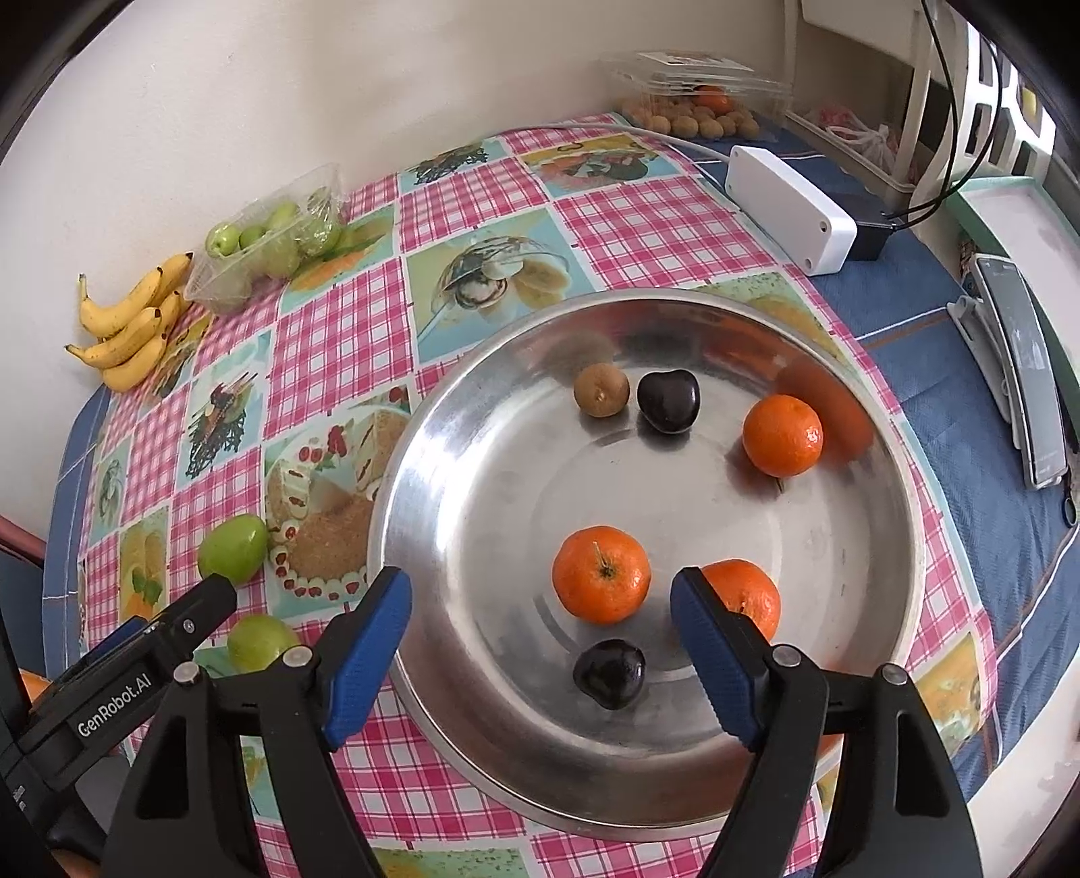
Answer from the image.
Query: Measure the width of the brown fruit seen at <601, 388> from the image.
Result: Approximately 25 mm.
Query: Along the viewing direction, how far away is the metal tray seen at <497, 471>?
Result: Approximately 196 mm.
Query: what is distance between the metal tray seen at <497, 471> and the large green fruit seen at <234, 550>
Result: Approximately 155 mm.
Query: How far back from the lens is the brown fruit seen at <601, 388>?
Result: Approximately 182 mm.
